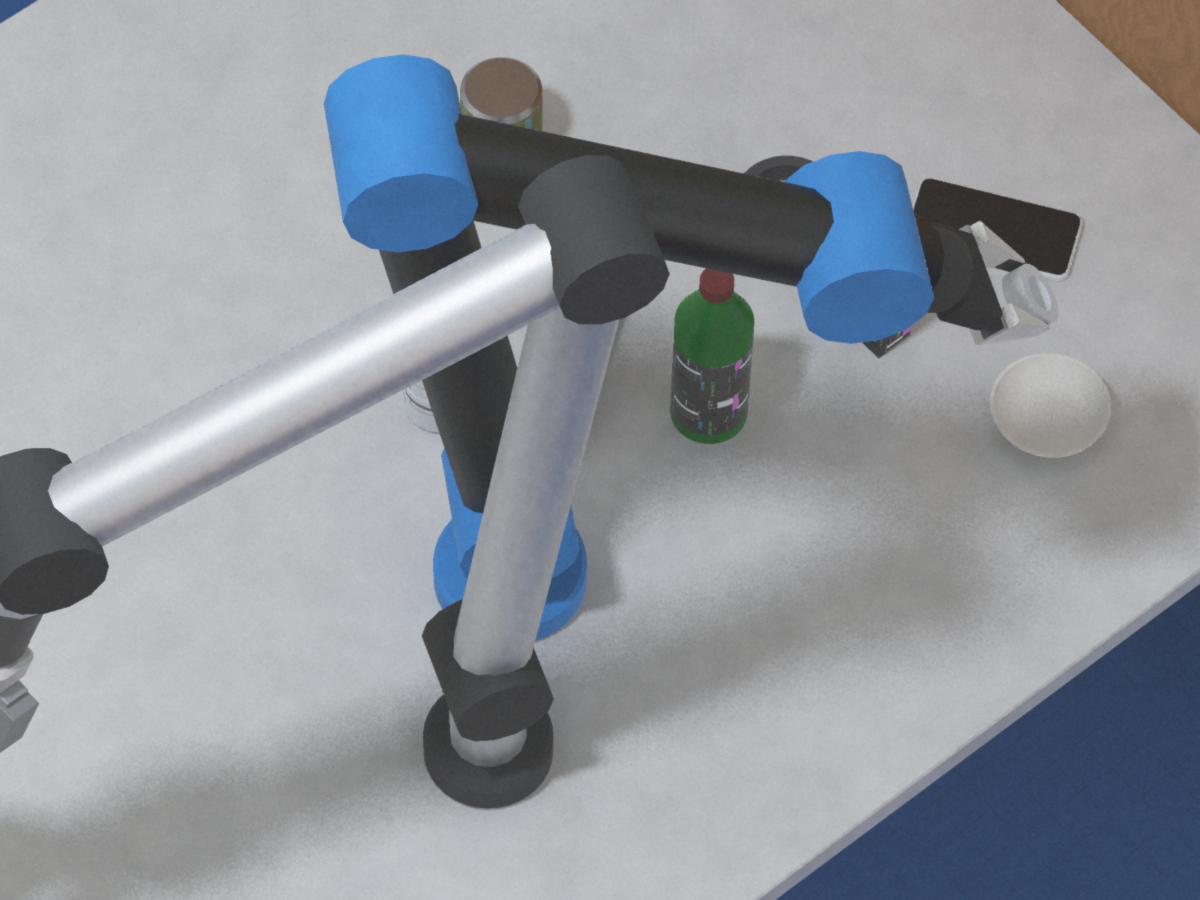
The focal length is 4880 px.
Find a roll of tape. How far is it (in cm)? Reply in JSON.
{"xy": [1030, 293], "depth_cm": 395.7}
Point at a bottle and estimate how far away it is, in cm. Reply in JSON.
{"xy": [711, 361], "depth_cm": 419.3}
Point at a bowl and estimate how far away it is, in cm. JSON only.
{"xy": [1050, 405], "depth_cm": 432.9}
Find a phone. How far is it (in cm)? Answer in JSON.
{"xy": [1007, 218], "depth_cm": 442.9}
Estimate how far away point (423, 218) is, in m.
3.64
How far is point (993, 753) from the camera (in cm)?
490.1
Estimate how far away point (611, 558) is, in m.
4.25
